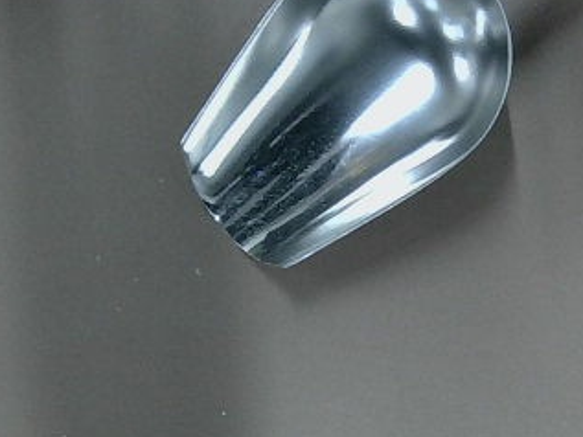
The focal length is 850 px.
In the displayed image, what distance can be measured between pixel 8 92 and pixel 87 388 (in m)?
0.134

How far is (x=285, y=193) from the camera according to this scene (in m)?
0.355

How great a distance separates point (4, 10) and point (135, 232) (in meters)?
0.113

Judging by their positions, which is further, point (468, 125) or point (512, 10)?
point (512, 10)

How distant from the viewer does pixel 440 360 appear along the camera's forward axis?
35.8cm

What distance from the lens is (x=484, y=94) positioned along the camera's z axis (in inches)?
12.94

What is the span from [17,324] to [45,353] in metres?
0.018

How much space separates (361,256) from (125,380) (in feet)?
0.380

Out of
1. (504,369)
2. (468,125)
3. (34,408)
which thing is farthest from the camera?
(34,408)

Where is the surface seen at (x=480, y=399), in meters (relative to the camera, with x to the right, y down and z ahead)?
(0.081, 0.078, 0.354)

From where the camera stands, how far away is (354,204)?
0.345 meters

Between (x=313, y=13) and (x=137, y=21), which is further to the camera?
(x=137, y=21)

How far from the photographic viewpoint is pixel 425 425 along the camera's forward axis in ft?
1.169

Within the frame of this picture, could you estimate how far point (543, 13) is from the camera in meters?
0.366

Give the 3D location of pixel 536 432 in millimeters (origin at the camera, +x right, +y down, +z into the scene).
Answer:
(104, 92, 350)

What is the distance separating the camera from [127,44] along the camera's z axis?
0.389 m

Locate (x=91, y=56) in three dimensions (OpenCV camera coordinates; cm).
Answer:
(-8.6, -7.0, 39.1)

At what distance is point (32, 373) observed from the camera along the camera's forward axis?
0.381m

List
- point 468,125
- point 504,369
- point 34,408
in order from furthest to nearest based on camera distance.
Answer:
point 34,408 > point 504,369 > point 468,125

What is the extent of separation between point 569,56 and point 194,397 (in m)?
0.219

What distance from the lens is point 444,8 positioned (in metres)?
0.334

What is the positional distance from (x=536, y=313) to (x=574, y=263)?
0.089ft

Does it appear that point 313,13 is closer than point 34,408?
Yes
